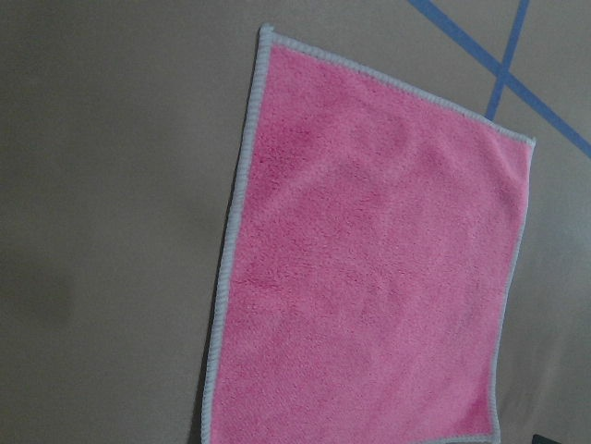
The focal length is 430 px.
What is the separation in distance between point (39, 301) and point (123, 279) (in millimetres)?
35

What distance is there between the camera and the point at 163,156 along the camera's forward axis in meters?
0.20

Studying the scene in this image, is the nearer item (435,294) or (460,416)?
(435,294)

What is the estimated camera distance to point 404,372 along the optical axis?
0.30 meters

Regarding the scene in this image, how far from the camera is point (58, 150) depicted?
0.591ft

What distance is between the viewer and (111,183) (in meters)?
0.19

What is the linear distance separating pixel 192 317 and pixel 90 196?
0.253 ft

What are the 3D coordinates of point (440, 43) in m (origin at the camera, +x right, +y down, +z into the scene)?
(0.095, -0.117, 0.278)

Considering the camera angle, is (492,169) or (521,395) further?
(521,395)

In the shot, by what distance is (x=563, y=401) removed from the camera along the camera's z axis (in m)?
0.42

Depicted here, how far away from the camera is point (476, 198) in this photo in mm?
313

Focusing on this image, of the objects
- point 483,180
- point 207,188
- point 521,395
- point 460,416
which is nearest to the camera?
point 207,188

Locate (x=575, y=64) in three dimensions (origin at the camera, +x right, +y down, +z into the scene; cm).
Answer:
(23.5, -13.4, 35.7)

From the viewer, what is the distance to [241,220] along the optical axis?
0.732 feet

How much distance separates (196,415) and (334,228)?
0.418 ft

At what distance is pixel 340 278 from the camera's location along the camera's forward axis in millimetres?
260

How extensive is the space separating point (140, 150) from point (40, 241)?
0.189 feet

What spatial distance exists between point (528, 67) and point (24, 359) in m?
0.37

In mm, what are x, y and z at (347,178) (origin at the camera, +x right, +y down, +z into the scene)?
(31, -26, 253)

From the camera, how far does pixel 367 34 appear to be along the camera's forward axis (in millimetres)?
249

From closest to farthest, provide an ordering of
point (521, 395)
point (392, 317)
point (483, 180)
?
point (392, 317) → point (483, 180) → point (521, 395)

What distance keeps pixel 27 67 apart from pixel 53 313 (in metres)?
0.10

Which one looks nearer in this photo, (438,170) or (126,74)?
(126,74)
